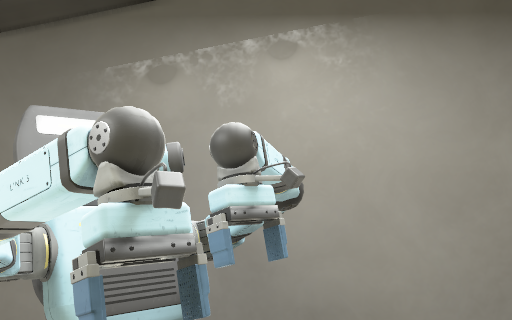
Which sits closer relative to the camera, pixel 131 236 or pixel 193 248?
pixel 131 236

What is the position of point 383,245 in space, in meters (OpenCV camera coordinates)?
(0.547, 0.367, 2.102)

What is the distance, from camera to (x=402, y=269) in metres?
2.070

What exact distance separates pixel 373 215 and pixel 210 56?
108.3 cm

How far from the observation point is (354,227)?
2.132 metres

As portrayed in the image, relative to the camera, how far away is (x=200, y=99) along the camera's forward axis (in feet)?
7.713

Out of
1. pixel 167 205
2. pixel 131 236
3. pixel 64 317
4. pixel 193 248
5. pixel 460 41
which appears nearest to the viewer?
pixel 167 205

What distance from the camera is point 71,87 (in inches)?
95.82

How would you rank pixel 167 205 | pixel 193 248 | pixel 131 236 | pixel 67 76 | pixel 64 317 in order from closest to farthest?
pixel 167 205 → pixel 131 236 → pixel 193 248 → pixel 64 317 → pixel 67 76

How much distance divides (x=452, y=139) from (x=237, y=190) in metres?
1.726

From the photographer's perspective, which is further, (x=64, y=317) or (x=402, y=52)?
(x=402, y=52)

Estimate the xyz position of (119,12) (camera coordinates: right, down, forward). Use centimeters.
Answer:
(-70.0, -75.7, 251.3)

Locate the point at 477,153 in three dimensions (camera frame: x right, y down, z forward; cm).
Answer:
(97.7, -2.9, 216.0)

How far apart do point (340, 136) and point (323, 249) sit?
517 mm

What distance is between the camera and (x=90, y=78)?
2436 millimetres

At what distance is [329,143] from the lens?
7.335 feet

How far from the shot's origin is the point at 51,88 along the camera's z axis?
244.3cm

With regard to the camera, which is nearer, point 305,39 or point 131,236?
point 131,236

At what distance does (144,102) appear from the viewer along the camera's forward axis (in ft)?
7.794

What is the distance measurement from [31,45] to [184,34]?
800 mm

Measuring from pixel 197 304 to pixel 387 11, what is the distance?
2187 millimetres

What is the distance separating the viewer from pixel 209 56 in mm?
2403

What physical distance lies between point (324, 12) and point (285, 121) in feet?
1.938
